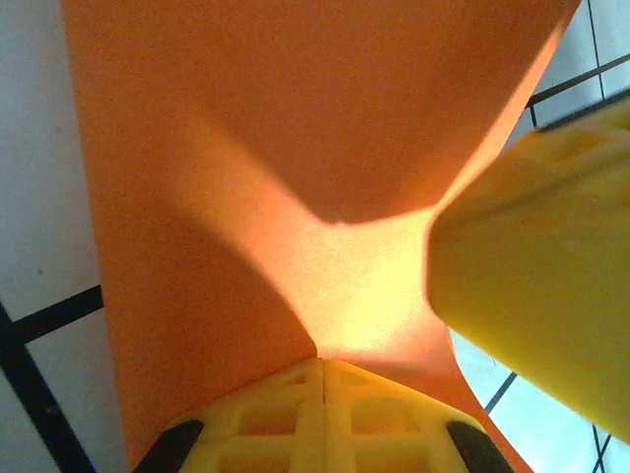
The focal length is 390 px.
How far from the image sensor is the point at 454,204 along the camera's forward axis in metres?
0.067

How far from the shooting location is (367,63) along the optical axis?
0.336 ft

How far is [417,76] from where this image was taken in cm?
11.6

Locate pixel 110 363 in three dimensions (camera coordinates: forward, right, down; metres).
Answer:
(0.069, -0.036, 0.022)

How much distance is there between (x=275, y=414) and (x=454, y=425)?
32mm

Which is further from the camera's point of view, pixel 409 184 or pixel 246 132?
pixel 409 184

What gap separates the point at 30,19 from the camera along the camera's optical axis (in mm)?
63

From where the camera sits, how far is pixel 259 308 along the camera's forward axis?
8.5cm

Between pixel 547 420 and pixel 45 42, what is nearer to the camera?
pixel 45 42

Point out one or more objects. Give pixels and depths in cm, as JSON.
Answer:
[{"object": "paper", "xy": [295, 118], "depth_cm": 9.0}]

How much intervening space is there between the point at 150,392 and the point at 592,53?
279mm

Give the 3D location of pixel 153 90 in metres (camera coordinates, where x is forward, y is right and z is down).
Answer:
(0.071, -0.029, -0.027)

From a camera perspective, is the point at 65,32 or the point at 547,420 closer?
the point at 65,32

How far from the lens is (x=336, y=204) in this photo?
0.324 ft

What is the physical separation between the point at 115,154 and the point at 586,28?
0.262m

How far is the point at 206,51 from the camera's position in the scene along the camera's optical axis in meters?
0.076

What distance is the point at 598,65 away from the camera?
0.228 m

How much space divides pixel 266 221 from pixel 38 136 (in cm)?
4.4
